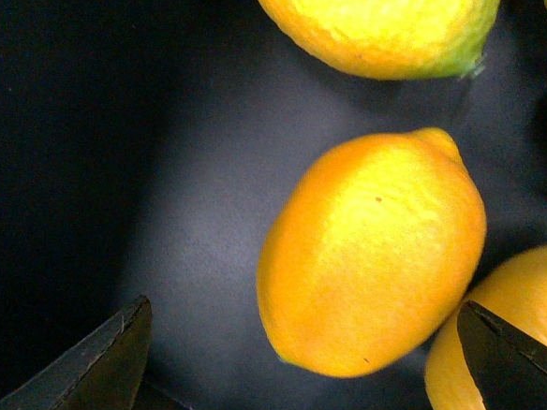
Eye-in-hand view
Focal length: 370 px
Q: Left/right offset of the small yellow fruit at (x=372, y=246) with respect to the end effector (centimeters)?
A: 1.8 centimeters right.
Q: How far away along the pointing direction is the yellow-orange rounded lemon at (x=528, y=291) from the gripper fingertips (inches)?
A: Around 0.3 inches.
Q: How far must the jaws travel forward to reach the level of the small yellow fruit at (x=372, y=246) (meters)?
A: Around 0.007 meters.
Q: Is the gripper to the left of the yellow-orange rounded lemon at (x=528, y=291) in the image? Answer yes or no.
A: Yes.
